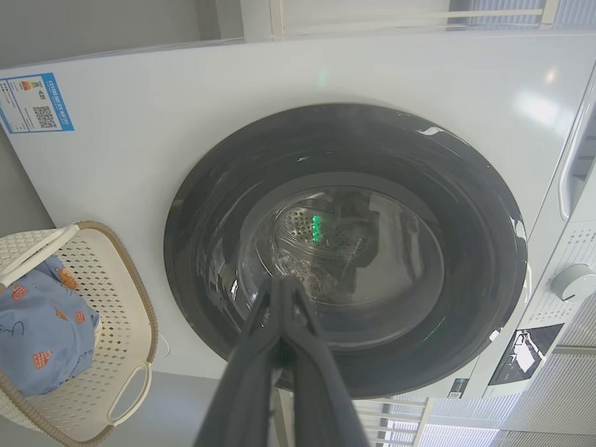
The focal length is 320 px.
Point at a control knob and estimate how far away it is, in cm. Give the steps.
Location: (575, 282)
Edges: (560, 298), (589, 268)
Apparent span = sqrt((589 - 560)**2 + (298 - 268)**2) = 42 px
Actual span ~ 4.9 cm
Depth = focal length * actual span / apparent span = 320 * 4.9 / 42 = 37.3 cm
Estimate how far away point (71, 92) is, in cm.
35.8
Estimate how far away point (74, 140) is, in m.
0.391
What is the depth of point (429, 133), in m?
0.306
